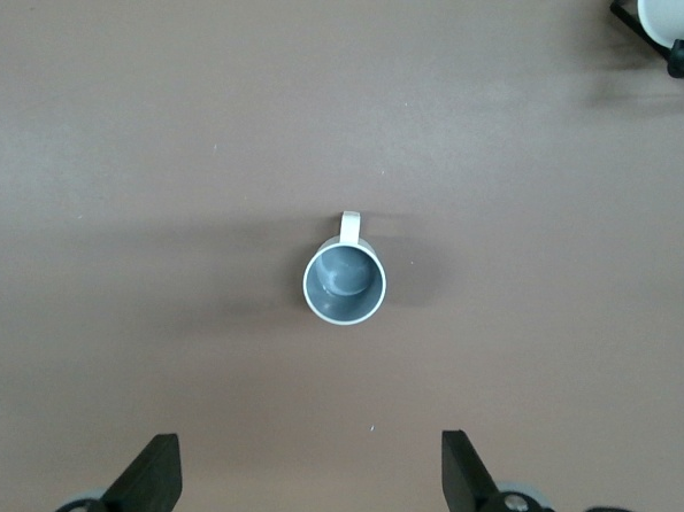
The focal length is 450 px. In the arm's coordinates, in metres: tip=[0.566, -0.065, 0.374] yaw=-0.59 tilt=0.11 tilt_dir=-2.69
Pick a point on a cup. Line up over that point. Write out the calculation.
Cup: pixel (345, 284)
Spot straight below the gripper: (346, 262)
Gap right in the image ≈ -0.002 m
Gap up in the image ≈ -0.028 m
Image right, in the arm's axes = (cos(yaw), sin(yaw)) = (cos(-0.59), sin(-0.59)) = (0.831, -0.556)
Image up, in the arm's axes = (-sin(yaw), cos(yaw)) = (0.556, 0.831)
Move = gap right × image right + gap up × image up = -0.002 × (0.831, -0.556) + (-0.028) × (0.556, 0.831) = (-0.017, -0.022) m
Target = tip + move = (0.566, -0.065) + (-0.017, -0.022) = (0.549, -0.087) m
Length of the move = √((-0.017)² + (-0.022)²) = 0.028 m
Lined up before the move (within 0.02 m)? 0.028 ≥ 0.02, so no
